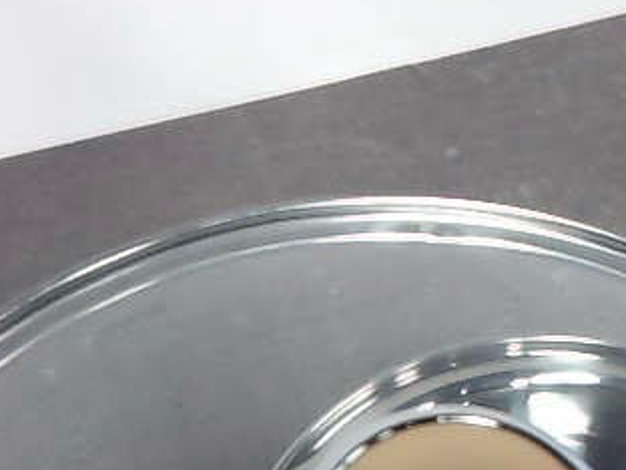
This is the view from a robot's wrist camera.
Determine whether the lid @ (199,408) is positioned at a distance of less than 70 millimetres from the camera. no
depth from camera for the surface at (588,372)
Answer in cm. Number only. 17.7
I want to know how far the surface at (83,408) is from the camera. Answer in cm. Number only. 18.1
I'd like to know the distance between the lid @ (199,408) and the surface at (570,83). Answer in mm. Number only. 679
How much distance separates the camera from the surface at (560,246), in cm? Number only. 19.1
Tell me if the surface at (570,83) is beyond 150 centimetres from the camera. no
